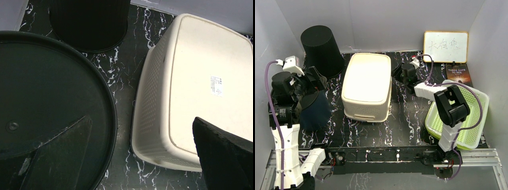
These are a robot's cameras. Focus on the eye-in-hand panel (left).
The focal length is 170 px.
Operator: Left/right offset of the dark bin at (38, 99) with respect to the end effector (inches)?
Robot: left: 5
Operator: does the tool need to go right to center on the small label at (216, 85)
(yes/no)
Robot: Yes.
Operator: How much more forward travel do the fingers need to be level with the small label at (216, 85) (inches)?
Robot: 6
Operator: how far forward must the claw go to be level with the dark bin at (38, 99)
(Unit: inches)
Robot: 2
